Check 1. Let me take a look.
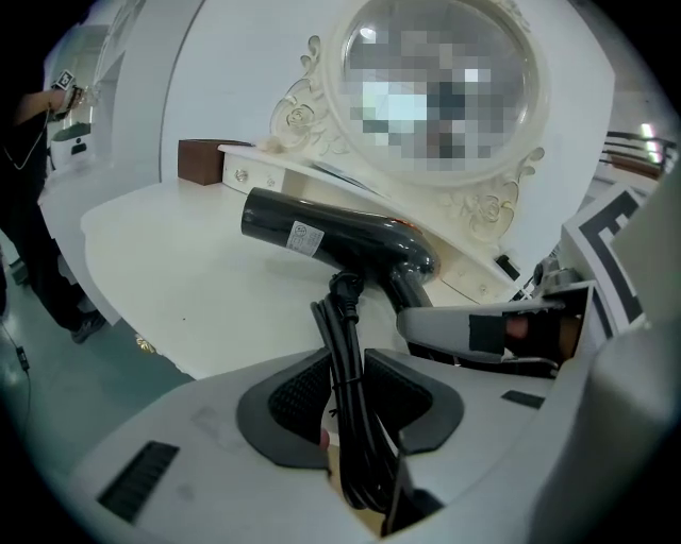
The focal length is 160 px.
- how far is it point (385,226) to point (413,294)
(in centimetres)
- 7 centimetres
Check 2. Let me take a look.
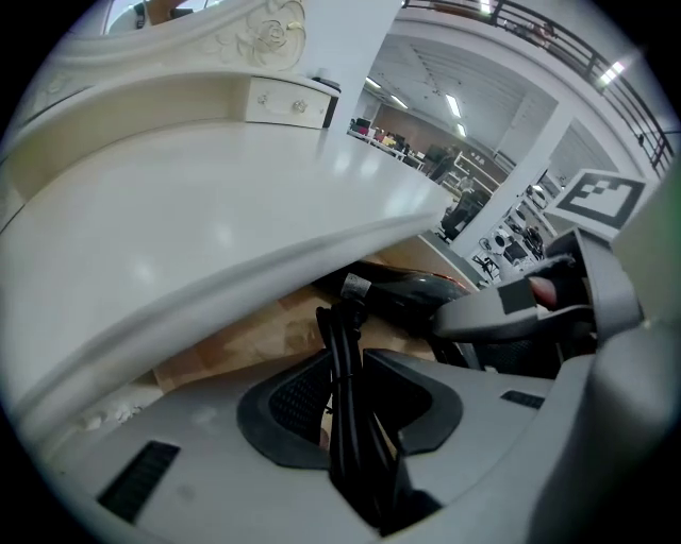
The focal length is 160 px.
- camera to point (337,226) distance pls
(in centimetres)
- 7 centimetres
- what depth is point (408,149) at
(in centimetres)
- 385 centimetres
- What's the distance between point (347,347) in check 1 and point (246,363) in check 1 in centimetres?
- 7 centimetres
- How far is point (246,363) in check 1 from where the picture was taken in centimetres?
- 9 centimetres
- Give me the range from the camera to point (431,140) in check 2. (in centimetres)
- 342 centimetres
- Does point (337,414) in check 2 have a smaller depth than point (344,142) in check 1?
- yes
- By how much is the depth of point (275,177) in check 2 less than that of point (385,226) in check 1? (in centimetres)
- 6 centimetres
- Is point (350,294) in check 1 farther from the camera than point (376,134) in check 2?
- no
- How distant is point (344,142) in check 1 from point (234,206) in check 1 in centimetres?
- 27 centimetres
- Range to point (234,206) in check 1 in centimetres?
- 24 centimetres
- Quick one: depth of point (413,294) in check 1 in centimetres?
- 14 centimetres
